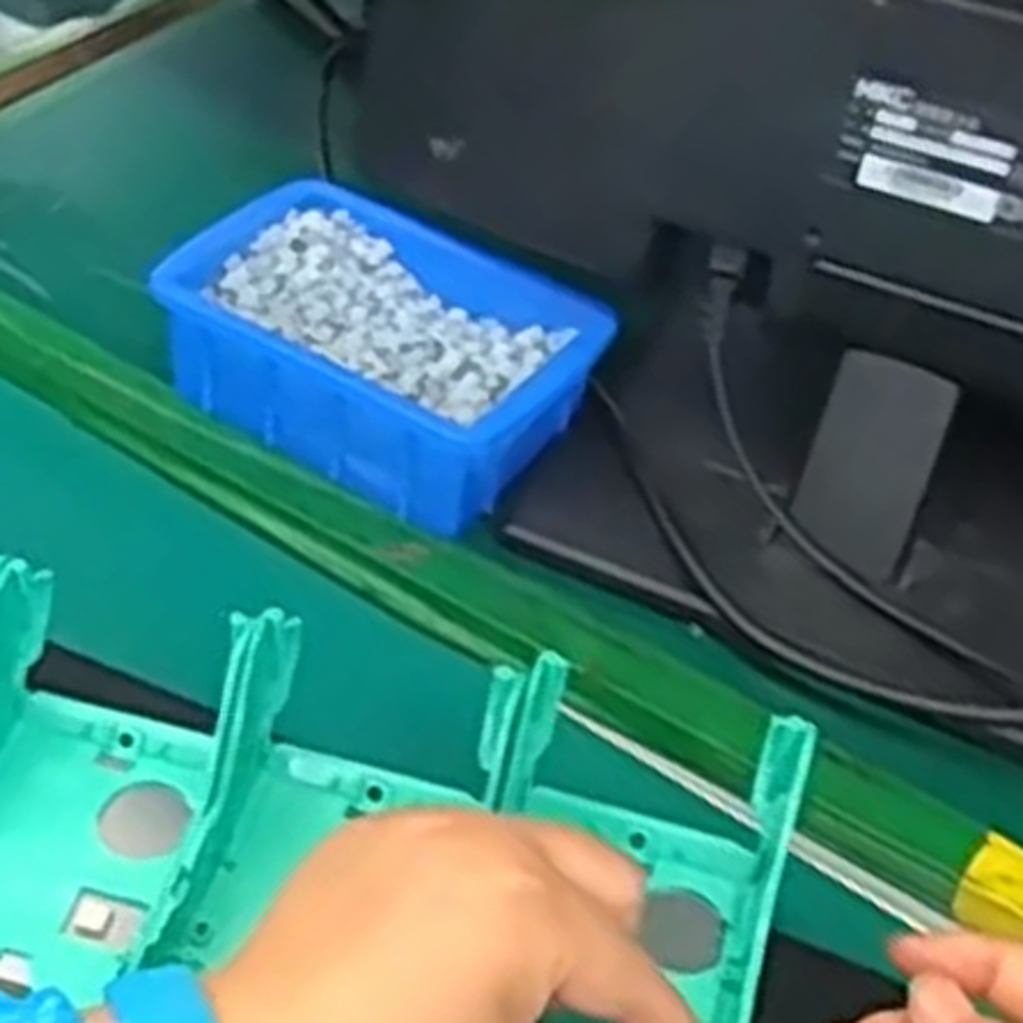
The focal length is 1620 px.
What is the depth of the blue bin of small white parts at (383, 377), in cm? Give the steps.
Edges: (183, 242), (557, 436)
Actual size ≈ 15.5 cm
Apparent size = √((557 − 183)² + (436 − 242)²) = 421 px
Distance from the camera = focal length × actual size / apparent size = 1620 × 15.5 / 421 = 59.6 cm
